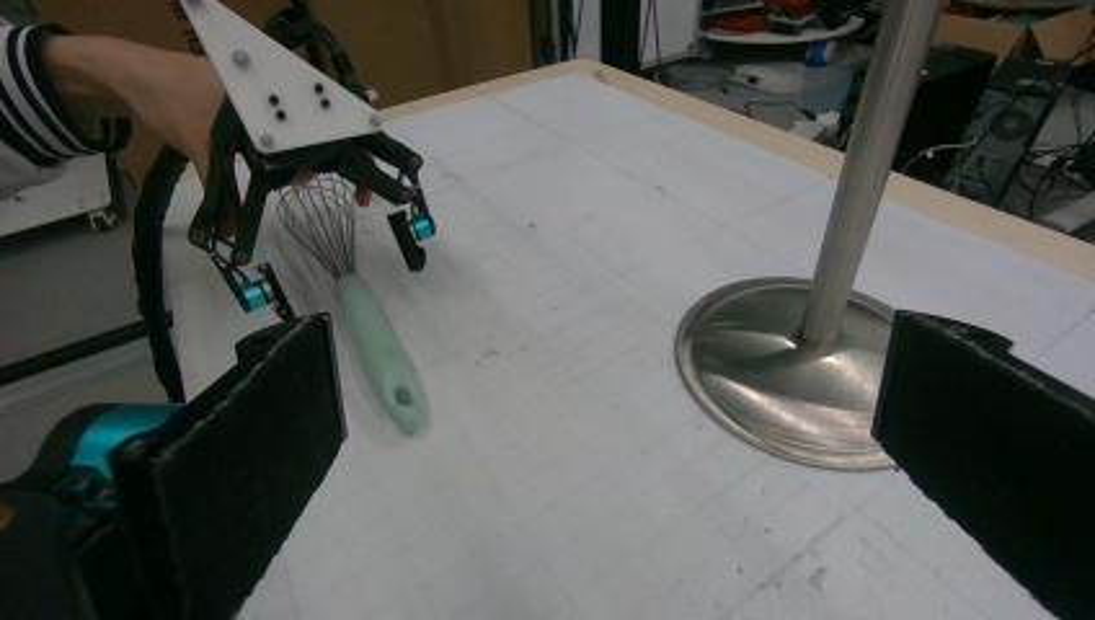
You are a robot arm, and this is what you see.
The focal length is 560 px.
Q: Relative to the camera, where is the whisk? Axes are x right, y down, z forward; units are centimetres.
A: (-20.2, -8.8, 49.0)
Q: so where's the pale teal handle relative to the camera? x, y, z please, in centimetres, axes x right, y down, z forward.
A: (-8.5, 3.3, 30.2)
